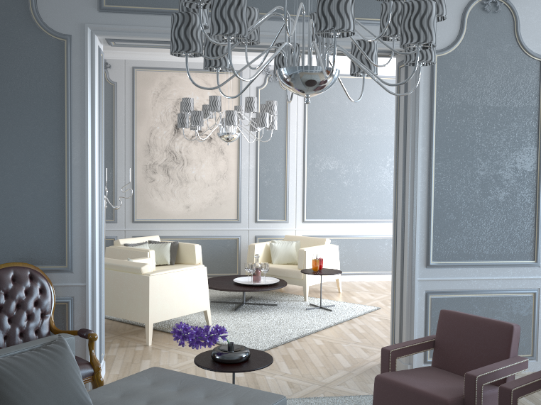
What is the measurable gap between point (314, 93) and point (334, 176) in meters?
5.56

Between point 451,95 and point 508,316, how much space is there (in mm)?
1569

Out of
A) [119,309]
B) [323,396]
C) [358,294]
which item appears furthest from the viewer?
[358,294]

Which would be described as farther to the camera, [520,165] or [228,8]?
[520,165]

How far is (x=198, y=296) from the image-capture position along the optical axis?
5385 millimetres

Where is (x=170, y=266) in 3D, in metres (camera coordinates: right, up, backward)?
(-1.08, -0.69, -6.86)

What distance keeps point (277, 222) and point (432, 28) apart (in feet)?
19.0

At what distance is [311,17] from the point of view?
272 cm

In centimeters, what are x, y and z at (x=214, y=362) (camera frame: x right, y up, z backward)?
(-29, -82, -322)

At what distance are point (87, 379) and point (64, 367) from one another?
3.55ft

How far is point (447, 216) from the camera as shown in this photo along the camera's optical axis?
421 cm

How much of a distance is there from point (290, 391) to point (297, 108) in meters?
4.44

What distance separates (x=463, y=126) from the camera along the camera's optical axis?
419 centimetres

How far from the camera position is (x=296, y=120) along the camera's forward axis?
772 centimetres

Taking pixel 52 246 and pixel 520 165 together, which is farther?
pixel 520 165

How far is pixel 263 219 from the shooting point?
304 inches

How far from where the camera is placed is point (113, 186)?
7449mm

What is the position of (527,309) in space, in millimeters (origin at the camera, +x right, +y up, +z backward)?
(1775, -741, -4330)

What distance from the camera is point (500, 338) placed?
10.3ft

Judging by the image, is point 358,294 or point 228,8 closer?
point 228,8

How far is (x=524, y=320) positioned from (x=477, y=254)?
59cm

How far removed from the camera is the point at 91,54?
385 cm

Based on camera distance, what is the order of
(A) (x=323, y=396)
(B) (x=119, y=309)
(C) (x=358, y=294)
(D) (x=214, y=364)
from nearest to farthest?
(D) (x=214, y=364) < (A) (x=323, y=396) < (B) (x=119, y=309) < (C) (x=358, y=294)
